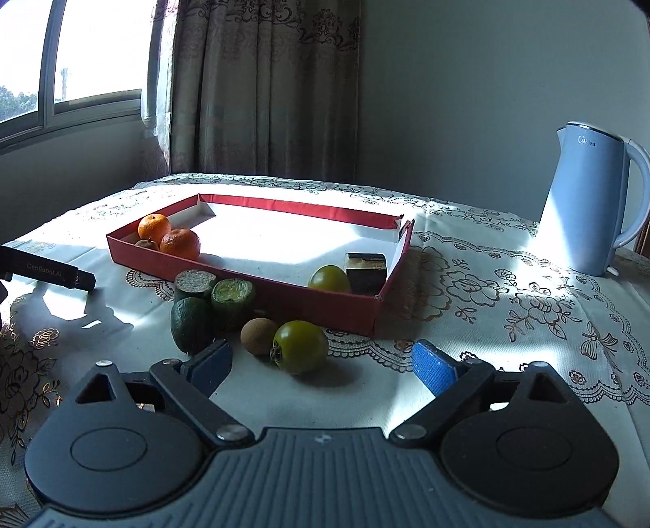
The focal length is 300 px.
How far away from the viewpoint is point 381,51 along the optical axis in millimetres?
1064

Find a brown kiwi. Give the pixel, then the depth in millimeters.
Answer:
(259, 335), 191 millimeters

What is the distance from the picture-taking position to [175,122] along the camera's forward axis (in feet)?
2.42

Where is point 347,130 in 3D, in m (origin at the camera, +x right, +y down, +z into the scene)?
(0.119, -0.636, 1.275)

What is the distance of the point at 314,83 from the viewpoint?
1.08 meters

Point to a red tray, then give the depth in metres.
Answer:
[317,301], 0.219 metres

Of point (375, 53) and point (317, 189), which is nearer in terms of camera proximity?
point (317, 189)

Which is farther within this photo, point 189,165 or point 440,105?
point 440,105

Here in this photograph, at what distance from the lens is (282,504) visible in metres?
0.04

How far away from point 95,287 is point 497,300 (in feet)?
1.36

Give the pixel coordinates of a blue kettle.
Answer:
(589, 199)

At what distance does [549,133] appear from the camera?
76.9 centimetres

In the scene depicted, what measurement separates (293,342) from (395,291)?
0.14m

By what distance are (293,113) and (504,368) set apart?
1054mm

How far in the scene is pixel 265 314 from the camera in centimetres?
23.9

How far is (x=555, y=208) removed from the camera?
0.37 meters

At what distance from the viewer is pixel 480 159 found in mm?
992

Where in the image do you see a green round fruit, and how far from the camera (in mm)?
[301, 345], 175 mm

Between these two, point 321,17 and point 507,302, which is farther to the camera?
point 321,17

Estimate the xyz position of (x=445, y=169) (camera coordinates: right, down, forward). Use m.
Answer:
(0.493, -0.405, 1.100)

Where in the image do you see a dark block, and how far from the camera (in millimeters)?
(366,266), 258 millimeters

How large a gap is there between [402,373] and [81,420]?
18.2cm

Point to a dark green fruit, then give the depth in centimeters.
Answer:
[191, 325], 19.2 centimeters
